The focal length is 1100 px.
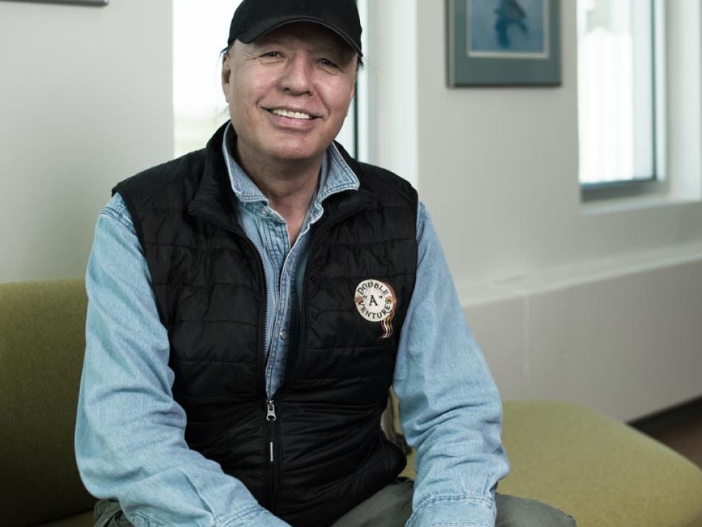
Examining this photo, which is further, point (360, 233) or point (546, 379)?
point (546, 379)

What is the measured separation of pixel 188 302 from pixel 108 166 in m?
0.90

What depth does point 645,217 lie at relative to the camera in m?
3.99

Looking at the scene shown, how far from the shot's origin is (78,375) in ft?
6.57

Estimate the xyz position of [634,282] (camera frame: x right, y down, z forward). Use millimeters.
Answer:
(953, 63, 3652)

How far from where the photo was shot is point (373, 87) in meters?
3.16

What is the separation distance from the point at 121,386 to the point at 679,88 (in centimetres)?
332

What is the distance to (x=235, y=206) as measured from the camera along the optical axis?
66.6 inches

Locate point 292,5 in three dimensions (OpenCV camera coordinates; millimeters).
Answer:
(-82, -366, 1566)

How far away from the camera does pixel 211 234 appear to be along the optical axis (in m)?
1.63

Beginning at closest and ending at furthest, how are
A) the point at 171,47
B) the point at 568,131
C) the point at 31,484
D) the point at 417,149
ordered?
the point at 31,484
the point at 171,47
the point at 417,149
the point at 568,131

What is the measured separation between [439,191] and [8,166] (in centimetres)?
132

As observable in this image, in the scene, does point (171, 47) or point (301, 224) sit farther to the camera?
point (171, 47)

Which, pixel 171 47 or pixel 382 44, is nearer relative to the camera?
pixel 171 47

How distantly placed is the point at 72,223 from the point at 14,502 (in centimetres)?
64

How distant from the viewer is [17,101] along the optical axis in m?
2.23

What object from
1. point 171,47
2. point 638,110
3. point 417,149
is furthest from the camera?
point 638,110

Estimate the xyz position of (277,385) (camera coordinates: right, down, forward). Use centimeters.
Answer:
(-11, 18, 165)

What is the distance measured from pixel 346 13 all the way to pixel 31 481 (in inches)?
38.5

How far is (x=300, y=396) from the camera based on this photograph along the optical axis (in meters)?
1.66

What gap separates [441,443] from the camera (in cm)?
167

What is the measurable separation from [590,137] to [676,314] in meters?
0.72

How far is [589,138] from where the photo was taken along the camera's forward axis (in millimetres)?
3996
